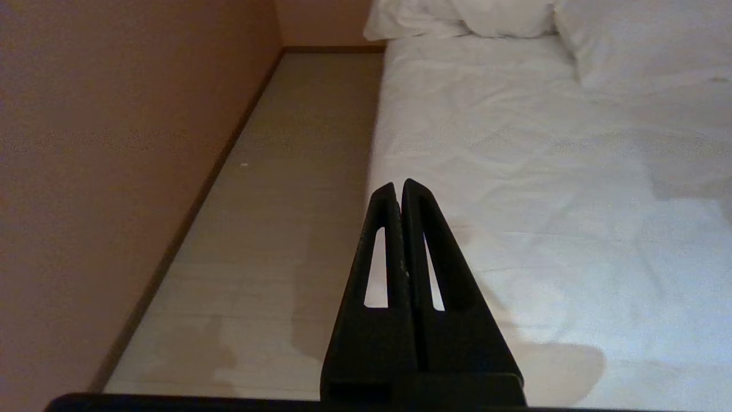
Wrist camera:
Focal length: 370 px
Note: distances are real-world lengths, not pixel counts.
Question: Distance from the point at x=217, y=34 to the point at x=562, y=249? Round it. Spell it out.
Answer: sixty-two inches

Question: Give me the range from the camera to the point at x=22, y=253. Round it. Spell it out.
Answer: thirty inches

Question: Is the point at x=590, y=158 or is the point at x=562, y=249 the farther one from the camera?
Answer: the point at x=590, y=158

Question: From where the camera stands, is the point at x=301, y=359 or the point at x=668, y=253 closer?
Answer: the point at x=668, y=253

